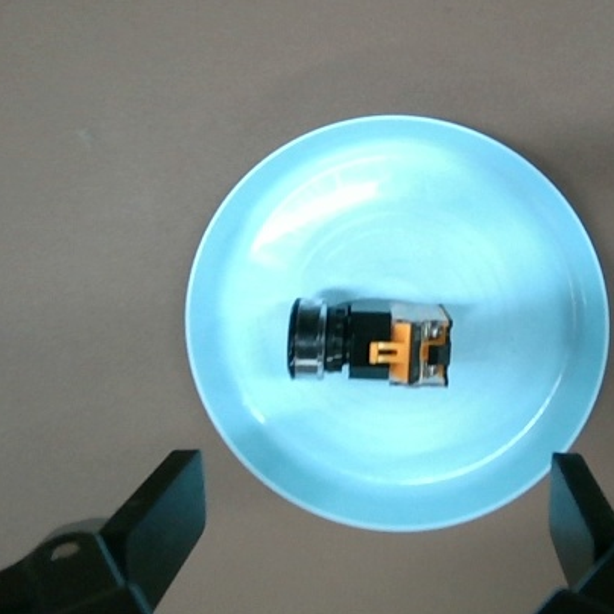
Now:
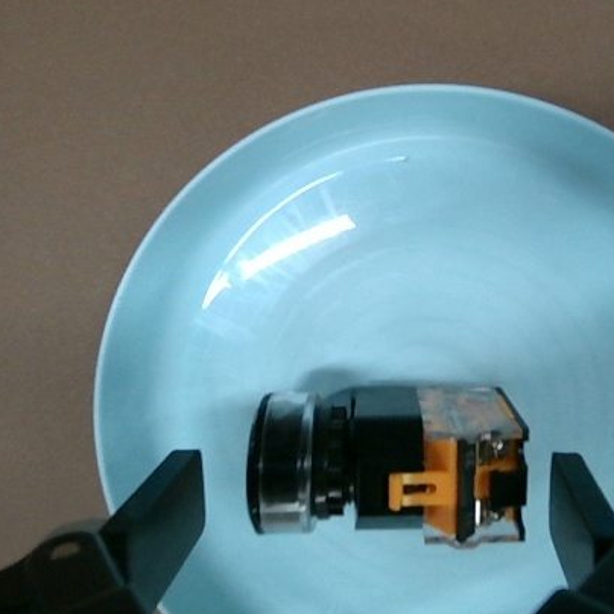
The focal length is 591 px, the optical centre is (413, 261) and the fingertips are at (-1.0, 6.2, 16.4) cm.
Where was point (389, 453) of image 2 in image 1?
[370, 329]
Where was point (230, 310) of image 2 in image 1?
[272, 250]
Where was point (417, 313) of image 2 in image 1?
[392, 256]
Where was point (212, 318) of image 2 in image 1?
[259, 254]
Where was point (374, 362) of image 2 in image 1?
[363, 285]
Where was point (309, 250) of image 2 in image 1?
[325, 213]
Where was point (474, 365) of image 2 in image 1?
[427, 290]
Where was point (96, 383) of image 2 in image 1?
[187, 295]
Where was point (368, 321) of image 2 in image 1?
[361, 259]
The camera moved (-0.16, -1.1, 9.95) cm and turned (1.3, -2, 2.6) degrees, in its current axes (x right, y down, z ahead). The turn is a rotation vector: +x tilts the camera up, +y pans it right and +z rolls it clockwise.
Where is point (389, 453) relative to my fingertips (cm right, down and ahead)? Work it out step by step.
In image 1: (370, 329)
Lens distortion: small
Corrected for the turn = (370, 329) rotated by (-1.3, 2, -2.6) degrees = (394, 344)
Parallax in y = 344 - 453 = -109 px
Pixels from centre = 344 - 261 = 83 px
Depth = (focal length * move down - pixels from centre * move ahead) / parallax = (591 * (-1.1) - 83 * 9.95) / (-109) = (-650.1 - 825.85) / (-109) = -1475.95 / (-109) = 13.5 cm
Right of the camera = (x - centre x) * depth / focal length = (389 - 413) * 13.5 / 591 = -0.5 cm
Down from the camera = (y - centre y) * depth / focal length = (453 - 261) * 13.5 / 591 = 4.4 cm
Offset = (right, down, depth) - fingertips = (-0.5, 4.4, 13.5) - (-1.0, 6.2, 16.4) = (0.5, -1.8, -2.9) cm
Between the fingers? no
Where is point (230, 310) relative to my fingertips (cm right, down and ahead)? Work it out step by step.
In image 1: (272, 250)
Lens distortion: small
Corrected for the turn = (272, 250) rotated by (-1.3, 2, -2.6) degrees = (294, 269)
Parallax in x = 294 - 230 = 64 px
Pixels from centre = 294 - 413 = -119 px
Depth = (focal length * move right - pixels from centre * move ahead) / parallax = (591 * (-0.16) - (-119) * 9.95) / 64 = (-94.56 - (-1184.05)) / 64 = 1089.49 / 64 = 17.0 cm
Right of the camera = (x - centre x) * depth / focal length = (230 - 413) * 17.0 / 591 = -5.3 cm
Down from the camera = (y - centre y) * depth / focal length = (310 - 261) * 17.0 / 591 = 1.4 cm
Offset = (right, down, depth) - fingertips = (-5.3, 1.4, 17.0) - (-1.0, 6.2, 16.4) = (-4.3, -4.8, 0.6) cm
Between the fingers? no
